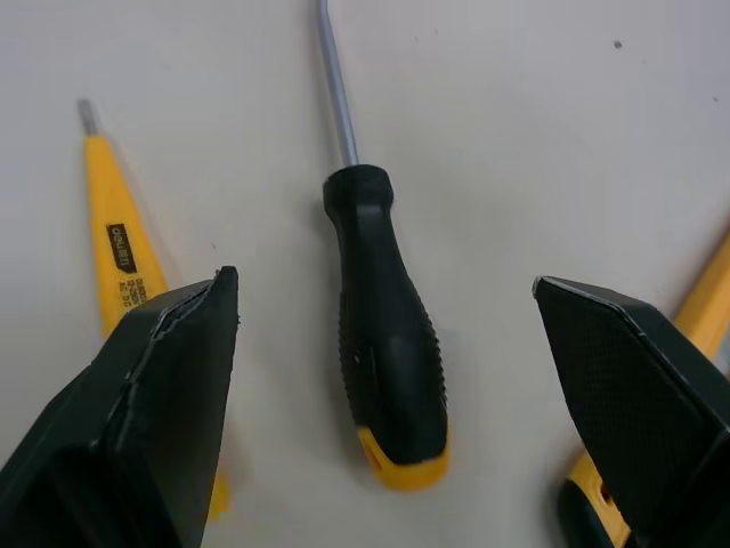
The distance between the lens and point (178, 257) is 13.6 cm.
Of the two, point (155, 391) and point (321, 57), the one nearest the camera is point (155, 391).
In the depth comparison of point (162, 363) and point (398, 131), the closer one is point (162, 363).
